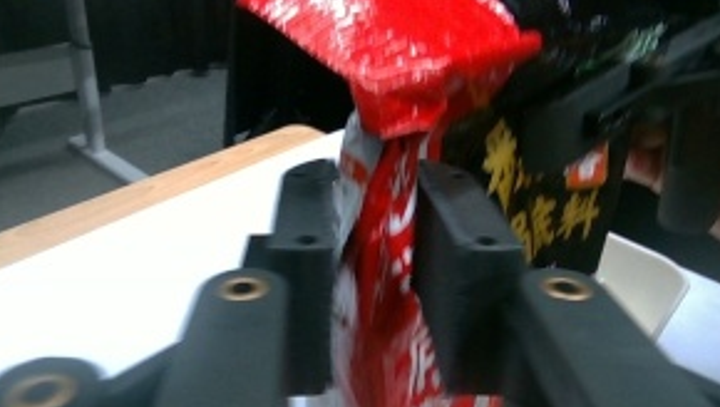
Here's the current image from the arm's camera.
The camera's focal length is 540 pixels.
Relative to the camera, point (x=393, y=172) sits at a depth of 4 inches.
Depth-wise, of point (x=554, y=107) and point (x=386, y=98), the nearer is point (x=386, y=98).
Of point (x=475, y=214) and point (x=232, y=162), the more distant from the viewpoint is point (x=232, y=162).
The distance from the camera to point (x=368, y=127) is 4 inches.
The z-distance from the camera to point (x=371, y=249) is 4 inches.
